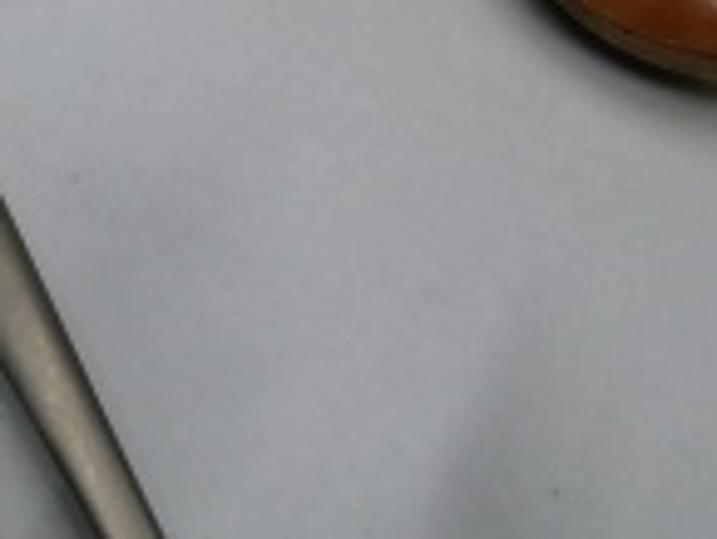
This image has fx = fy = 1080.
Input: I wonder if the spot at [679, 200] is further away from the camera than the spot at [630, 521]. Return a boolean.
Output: True
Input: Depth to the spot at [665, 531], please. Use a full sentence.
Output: Seen from the camera, the spot at [665, 531] lies at a depth of 148mm.
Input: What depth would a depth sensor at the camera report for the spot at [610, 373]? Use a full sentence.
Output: The spot at [610, 373] is at a depth of 161mm.
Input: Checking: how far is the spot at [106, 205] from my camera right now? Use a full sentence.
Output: From the viewpoint of this photo, the spot at [106, 205] is 158mm away.
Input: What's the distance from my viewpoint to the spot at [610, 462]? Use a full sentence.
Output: Looking through the camera, the spot at [610, 462] is about 153mm away.
